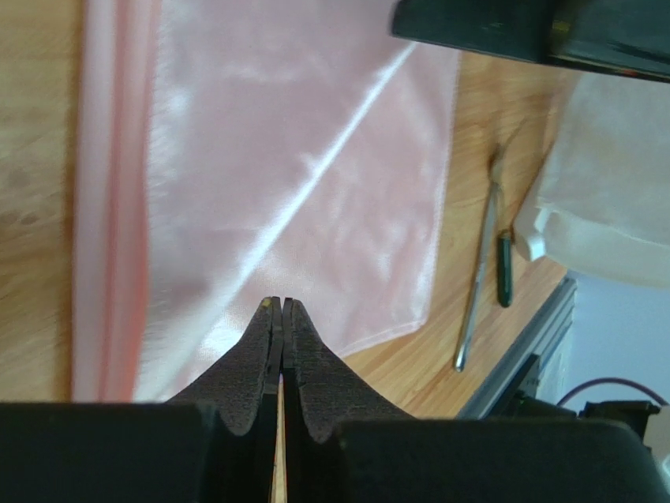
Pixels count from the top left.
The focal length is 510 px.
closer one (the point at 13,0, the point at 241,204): The point at 13,0
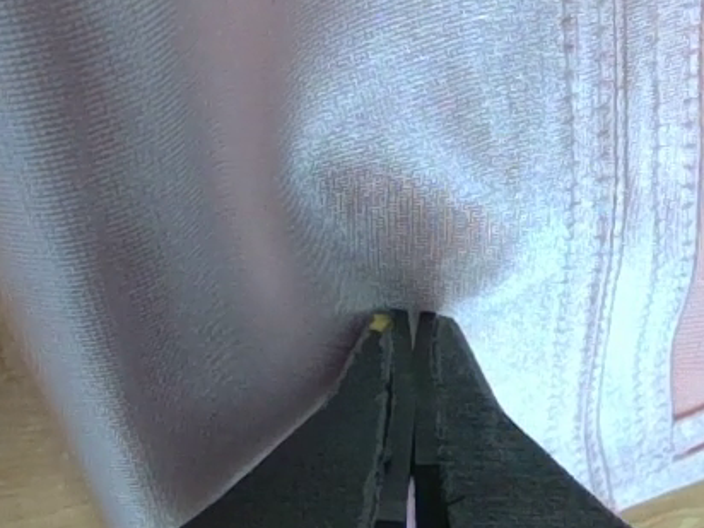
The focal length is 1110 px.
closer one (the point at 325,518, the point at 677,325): The point at 325,518
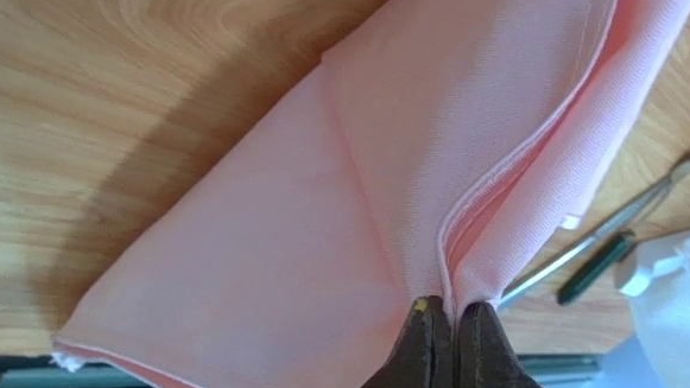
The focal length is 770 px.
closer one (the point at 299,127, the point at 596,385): The point at 299,127
